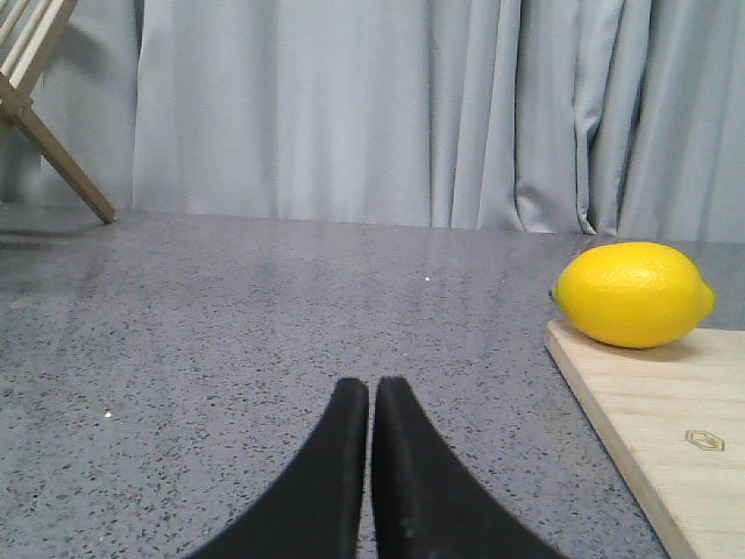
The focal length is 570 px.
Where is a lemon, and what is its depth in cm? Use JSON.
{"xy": [630, 294], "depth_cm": 34.0}
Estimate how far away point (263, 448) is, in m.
0.286
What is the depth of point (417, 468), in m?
0.081
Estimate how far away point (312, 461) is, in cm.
8.2
